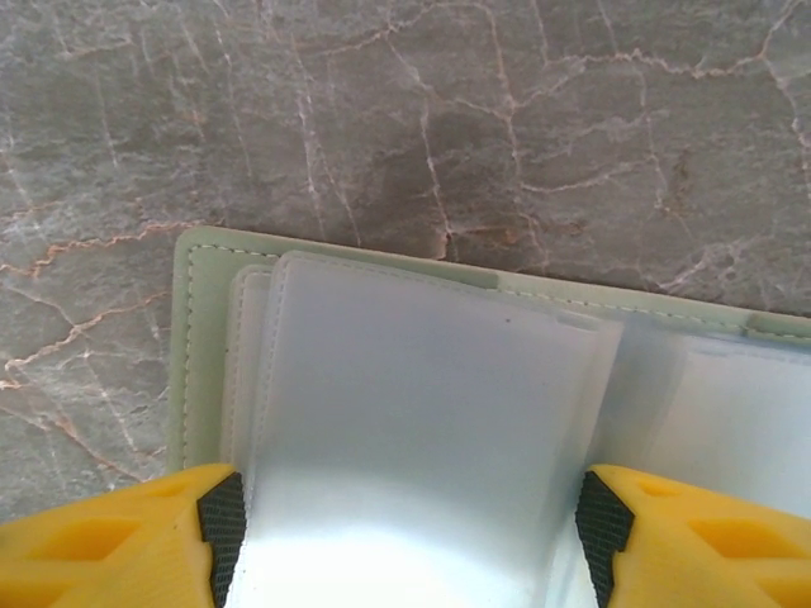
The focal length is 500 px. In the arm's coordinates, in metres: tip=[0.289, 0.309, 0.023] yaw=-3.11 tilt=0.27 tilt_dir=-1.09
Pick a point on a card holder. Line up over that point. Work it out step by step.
Card holder: at (204, 328)
Spot straight below the gripper: (412, 486)
Error right in the image: about -0.041 m
Error up in the image: about 0.028 m
Image right, in the arm's axes = (cos(yaw), sin(yaw)) = (cos(-3.11), sin(-3.11)) = (-1.000, -0.032)
Image up, in the arm's axes = (-sin(yaw), cos(yaw)) = (0.032, -1.000)
Move = error right * image right + error up * image up = -0.041 * (-1.000, -0.032) + 0.028 * (0.032, -1.000) = (0.042, -0.027) m
Goal = tip + move = (0.289, 0.309) + (0.042, -0.027) = (0.331, 0.282) m
Distance to move = sqrt(0.042^2 + (-0.027)^2) = 0.050 m
Lined up before the move (within 0.02 m)? 0.050 >= 0.02, so no
